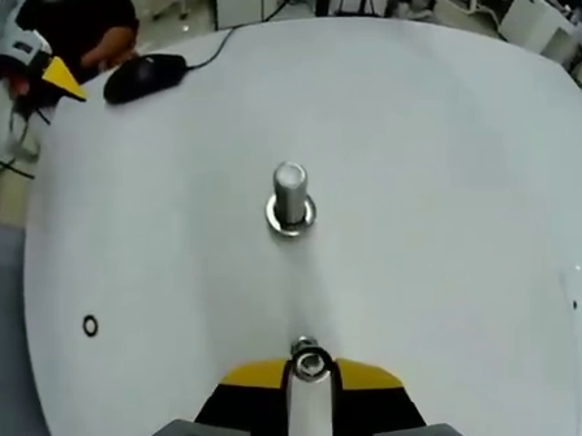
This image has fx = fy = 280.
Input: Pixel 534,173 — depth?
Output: 237 mm
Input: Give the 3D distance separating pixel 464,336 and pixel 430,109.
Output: 230 mm
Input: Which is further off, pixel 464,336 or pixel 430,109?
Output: pixel 430,109
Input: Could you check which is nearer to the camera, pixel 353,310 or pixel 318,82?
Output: pixel 353,310
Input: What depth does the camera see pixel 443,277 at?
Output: 192 mm
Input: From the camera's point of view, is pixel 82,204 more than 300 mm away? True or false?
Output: false
